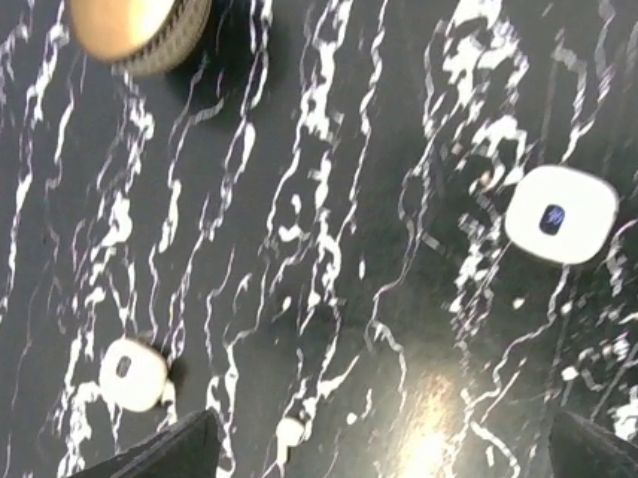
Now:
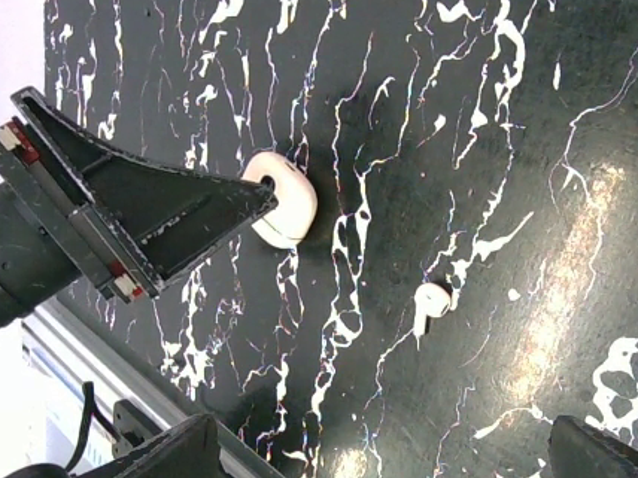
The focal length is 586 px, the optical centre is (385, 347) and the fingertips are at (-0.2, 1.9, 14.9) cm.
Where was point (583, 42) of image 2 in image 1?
[375, 248]
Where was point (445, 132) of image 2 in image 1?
[290, 310]
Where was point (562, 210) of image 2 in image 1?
[376, 354]
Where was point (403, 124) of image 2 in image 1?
[259, 307]
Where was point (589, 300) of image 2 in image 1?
[402, 413]
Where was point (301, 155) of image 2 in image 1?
[179, 336]
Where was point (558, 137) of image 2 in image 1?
[367, 306]
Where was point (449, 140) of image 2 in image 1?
[294, 315]
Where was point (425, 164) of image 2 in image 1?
[278, 333]
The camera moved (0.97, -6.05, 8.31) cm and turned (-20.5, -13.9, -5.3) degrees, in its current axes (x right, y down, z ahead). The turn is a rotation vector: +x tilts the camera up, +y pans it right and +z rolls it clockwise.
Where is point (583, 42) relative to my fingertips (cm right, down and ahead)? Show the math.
Same point in image 1: (375, 248)
Lens distortion: small, but the shift is too small to rely on once the turn is undone
Depth by eye ≈ 23.4 cm
Right of the camera ≈ 8.0 cm
Down from the camera ≈ -12.3 cm
From the fingertips = (right, down, depth) - fingertips = (8.0, -12.3, 23.4) - (-0.2, 1.9, 14.9) = (8.2, -14.2, 8.5) cm
Between the fingers? no
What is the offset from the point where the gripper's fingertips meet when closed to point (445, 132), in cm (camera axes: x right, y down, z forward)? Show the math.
Same point in image 1: (290, 310)
Lens distortion: small
Corrected for the turn = (290, 310) rotated by (20.5, 13.9, 5.3) degrees = (447, 83)
Parallax in y = 83 - 132 = -49 px
Pixels from centre = 83 - 347 = -264 px
Depth = (focal length · move down - pixels from centre · move ahead) / parallax = (586 · (-6.05) - (-264) · 8.31) / (-49) = (-3545.3 - (-2193.84)) / (-49) = -1351.46 / (-49) = 27.6 cm
Right of the camera = (x - centre x) · depth / focal length = (445 - 385) · 27.6 / 586 = 2.8 cm
Down from the camera = (y - centre y) · depth / focal length = (132 - 347) · 27.6 / 586 = -10.1 cm
From the fingertips = (right, down, depth) - fingertips = (2.8, -10.1, 27.6) - (-0.2, 1.9, 14.9) = (3.0, -12.0, 12.7) cm
Between the fingers? no
